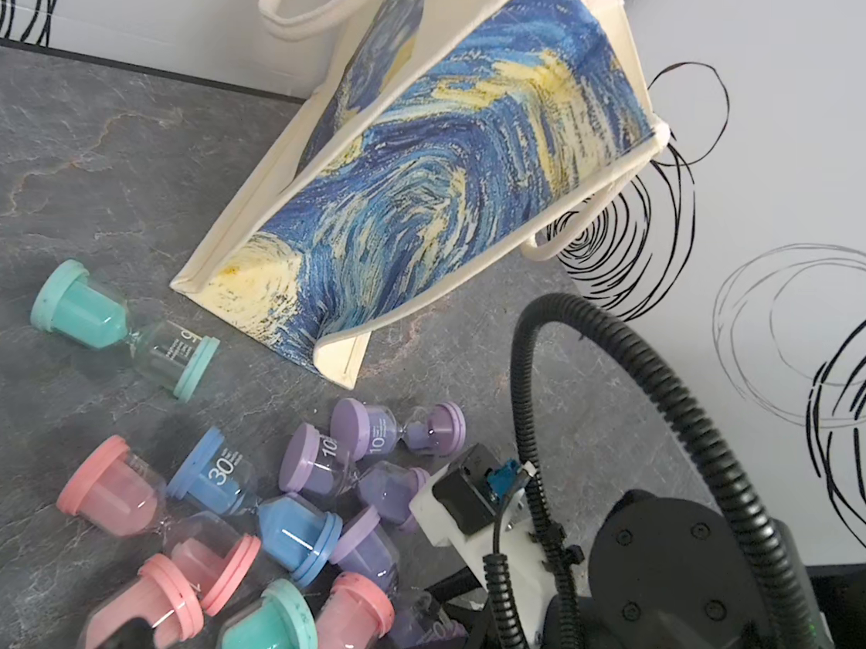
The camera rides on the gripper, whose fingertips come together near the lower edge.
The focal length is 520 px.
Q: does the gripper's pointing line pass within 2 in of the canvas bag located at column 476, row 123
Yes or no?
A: No
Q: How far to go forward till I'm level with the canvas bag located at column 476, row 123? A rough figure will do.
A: 26 cm forward.
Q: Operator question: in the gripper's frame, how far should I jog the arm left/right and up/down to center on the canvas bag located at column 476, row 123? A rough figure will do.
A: 5 cm right / 6 cm up.
